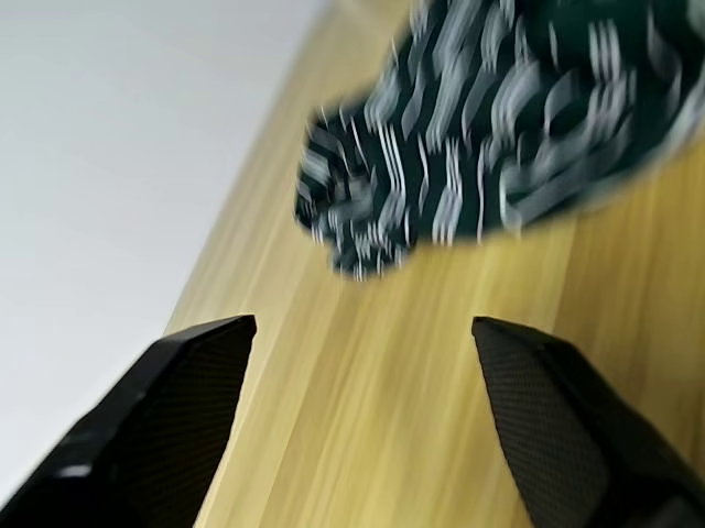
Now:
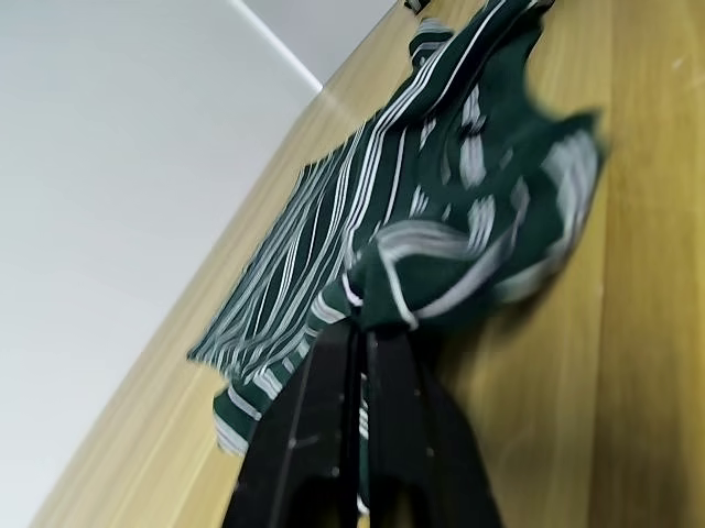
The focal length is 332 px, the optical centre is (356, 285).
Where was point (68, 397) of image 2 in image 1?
[166, 319]
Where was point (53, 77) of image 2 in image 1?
[96, 23]
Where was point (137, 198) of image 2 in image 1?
[190, 139]
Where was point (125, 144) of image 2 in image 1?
[170, 85]
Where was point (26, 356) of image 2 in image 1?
[127, 287]
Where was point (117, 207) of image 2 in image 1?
[174, 149]
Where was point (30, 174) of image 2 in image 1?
[96, 123]
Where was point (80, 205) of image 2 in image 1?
[144, 149]
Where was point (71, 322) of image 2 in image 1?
[157, 257]
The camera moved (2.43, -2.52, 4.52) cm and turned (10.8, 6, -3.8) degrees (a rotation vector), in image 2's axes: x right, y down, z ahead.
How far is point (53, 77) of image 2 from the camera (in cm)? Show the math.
In image 1: (96, 23)
Lens distortion: small
Corrected for the turn = (96, 23) rotated by (-10.8, -6, 3.8) degrees = (90, 80)
Shift in x = 90 - 53 = 37 px
Pixels from centre = 90 - 356 = -266 px
Depth = (focal length * move right - pixels from centre * move ahead) / shift = (332 * 2.43 - (-266) * 4.52) / 37 = (806.76 - (-1202.32)) / 37 = 2009.08 / 37 = 54.3 cm
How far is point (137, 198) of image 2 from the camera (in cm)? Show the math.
In image 1: (190, 139)
Lens distortion: small
Corrected for the turn = (190, 139) rotated by (-10.8, -6, 3.8) degrees = (165, 191)
Shift in x = 165 - 137 = 28 px
Pixels from centre = 165 - 356 = -191 px
Depth = (focal length * move right - pixels from centre * move ahead) / shift = (332 * 2.43 - (-191) * 4.52) / 28 = (806.76 - (-863.32)) / 28 = 1670.08 / 28 = 59.6 cm
